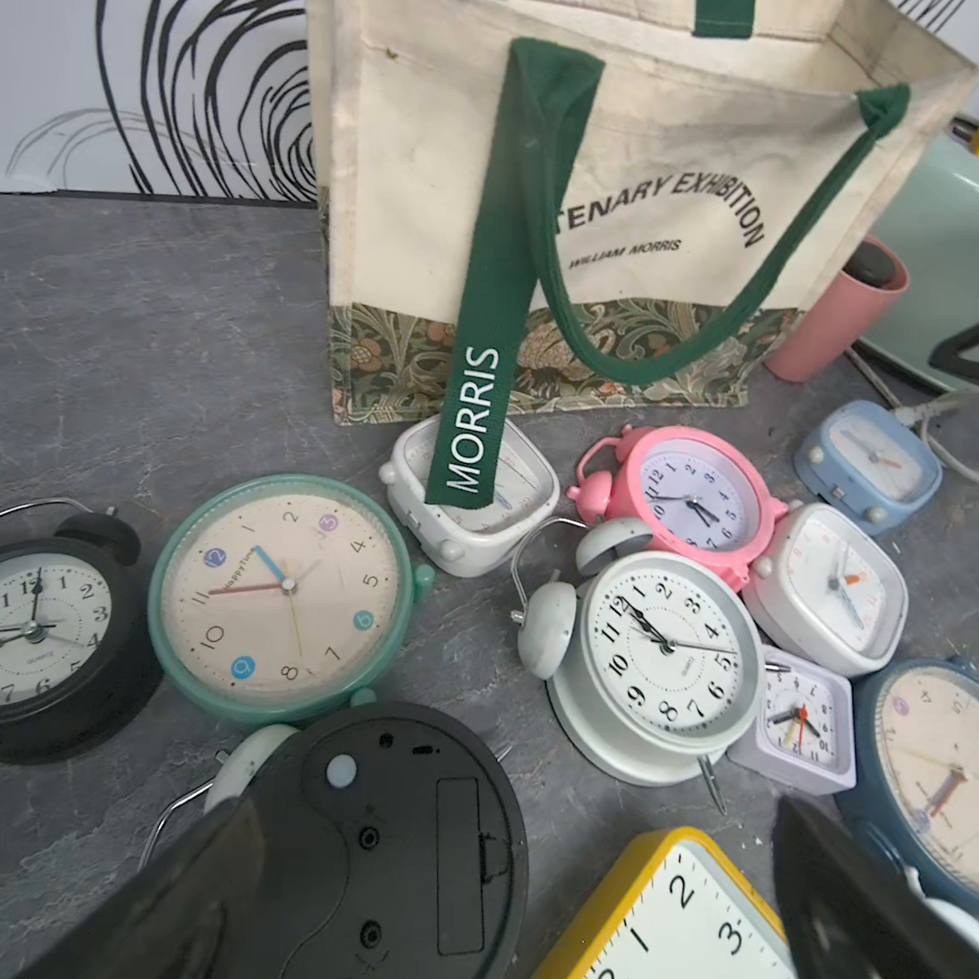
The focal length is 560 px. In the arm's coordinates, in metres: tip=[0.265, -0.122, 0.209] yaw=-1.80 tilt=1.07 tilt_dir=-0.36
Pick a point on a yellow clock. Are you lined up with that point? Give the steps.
Yellow clock: pixel (672, 930)
Spot straight below the gripper: (425, 865)
Error right in the image ≈ 0.114 m
Error up in the image ≈ -0.022 m
Image right, in the arm's axes = (cos(yaw), sin(yaw)) = (cos(-1.80), sin(-1.80)) = (-0.227, -0.974)
Image up, in the arm's axes = (-sin(yaw), cos(yaw)) = (0.974, -0.227)
Move = error right · image right + error up · image up = 0.114 · (-0.227, -0.974) + (-0.022) · (0.974, -0.227) = (-0.047, -0.106) m
New position = tip + move = (0.265, -0.122) + (-0.047, -0.106) = (0.218, -0.228) m
Distance to move = √((-0.047)² + (-0.106)²) = 0.116 m
Lined up (within 0.02 m)? 0.116 ≥ 0.02, so no
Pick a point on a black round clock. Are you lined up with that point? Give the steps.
Black round clock: pixel (406, 843)
Spot straight below the gripper: (425, 865)
Error right in the image ≈ -0.008 m
Error up in the image ≈ 0.007 m
Image right, in the arm's axes = (cos(yaw), sin(yaw)) = (cos(-1.80), sin(-1.80)) = (-0.227, -0.974)
Image up, in the arm's axes = (-sin(yaw), cos(yaw)) = (0.974, -0.227)
Move = error right · image right + error up · image up = -0.008 · (-0.227, -0.974) + 0.007 · (0.974, -0.227) = (0.009, 0.006) m
New position = tip + move = (0.265, -0.122) + (0.009, 0.006) = (0.274, -0.116) m
Distance to move = √(0.009² + 0.006²) = 0.011 m
Lined up (within 0.02 m)? 0.011 < 0.02, so yes
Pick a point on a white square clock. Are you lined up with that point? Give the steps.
White square clock: pixel (530, 491)
Spot straight below the gripper: (425, 865)
Error right in the image ≈ 0.051 m
Error up in the image ≈ 0.188 m
Image right, in the arm's axes = (cos(yaw), sin(yaw)) = (cos(-1.80), sin(-1.80)) = (-0.227, -0.974)
Image up, in the arm's axes = (-sin(yaw), cos(yaw)) = (0.974, -0.227)
Move = error right · image right + error up · image up = 0.051 · (-0.227, -0.974) + 0.188 · (0.974, -0.227) = (0.172, -0.092) m
New position = tip + move = (0.265, -0.122) + (0.172, -0.092) = (0.437, -0.214) m
Distance to move = √(0.172² + (-0.092)²) = 0.195 m
Lined up (within 0.02 m)? 0.195 ≥ 0.02, so no
